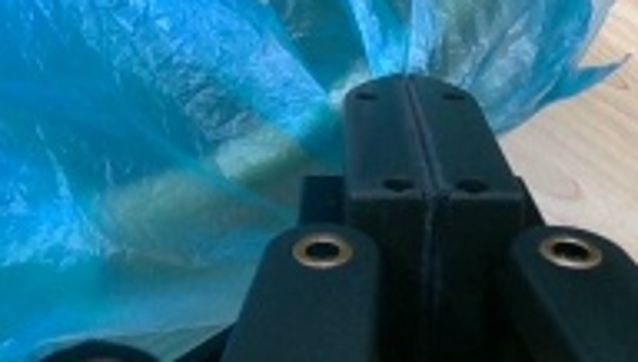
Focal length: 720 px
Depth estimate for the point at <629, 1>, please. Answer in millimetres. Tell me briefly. Maybe 363 mm.
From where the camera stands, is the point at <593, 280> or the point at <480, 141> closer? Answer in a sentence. The nearer one is the point at <593, 280>.
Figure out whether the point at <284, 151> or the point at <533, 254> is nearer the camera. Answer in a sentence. The point at <533, 254> is closer to the camera.
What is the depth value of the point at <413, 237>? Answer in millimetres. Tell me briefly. Roughly 81 mm.
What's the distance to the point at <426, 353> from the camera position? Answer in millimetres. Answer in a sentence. It's 84 mm away.
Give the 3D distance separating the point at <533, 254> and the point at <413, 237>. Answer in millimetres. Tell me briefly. Just about 13 mm.
